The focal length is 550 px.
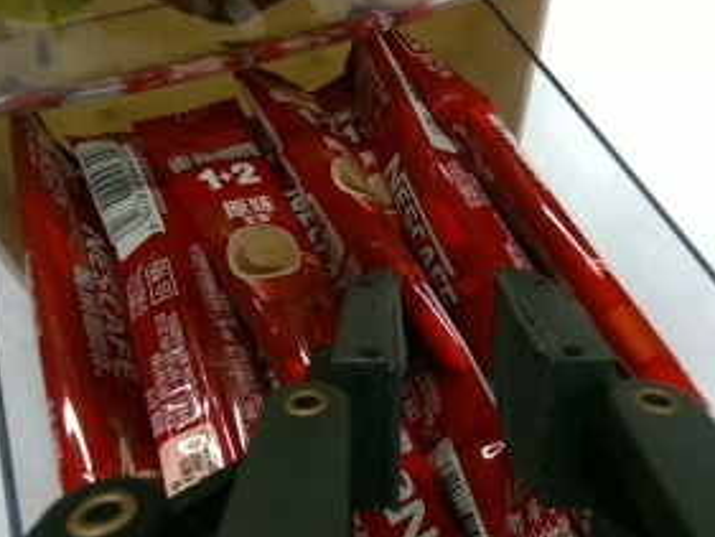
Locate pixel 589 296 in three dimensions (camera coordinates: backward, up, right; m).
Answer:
(-0.100, -0.005, 0.044)

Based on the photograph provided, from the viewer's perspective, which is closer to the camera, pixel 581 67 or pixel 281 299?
pixel 281 299

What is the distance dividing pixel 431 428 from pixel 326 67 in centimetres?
9.5

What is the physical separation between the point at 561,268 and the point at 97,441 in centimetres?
8.8

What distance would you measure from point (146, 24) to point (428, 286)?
6.9cm

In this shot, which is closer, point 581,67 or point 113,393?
point 113,393

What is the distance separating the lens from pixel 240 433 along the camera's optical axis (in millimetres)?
100

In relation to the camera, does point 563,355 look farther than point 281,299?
No

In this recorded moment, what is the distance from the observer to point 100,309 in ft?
0.37

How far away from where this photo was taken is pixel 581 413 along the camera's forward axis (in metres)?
0.07

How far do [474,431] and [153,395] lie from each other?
0.06 meters

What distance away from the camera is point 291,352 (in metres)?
0.11

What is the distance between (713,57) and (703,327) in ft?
0.57

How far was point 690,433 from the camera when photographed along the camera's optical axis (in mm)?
59

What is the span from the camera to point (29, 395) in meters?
0.18

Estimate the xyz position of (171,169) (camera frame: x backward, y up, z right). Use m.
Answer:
(-0.128, 0.022, -0.041)

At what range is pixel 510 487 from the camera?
83 mm

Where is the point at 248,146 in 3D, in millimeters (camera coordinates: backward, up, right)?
(-135, 29, -26)

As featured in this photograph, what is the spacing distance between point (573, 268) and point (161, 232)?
0.09 m

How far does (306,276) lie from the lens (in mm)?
115

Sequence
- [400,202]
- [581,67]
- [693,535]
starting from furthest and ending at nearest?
[581,67] > [400,202] > [693,535]

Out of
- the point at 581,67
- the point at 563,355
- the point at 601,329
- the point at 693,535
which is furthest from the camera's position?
the point at 581,67

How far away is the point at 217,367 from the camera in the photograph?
0.11m
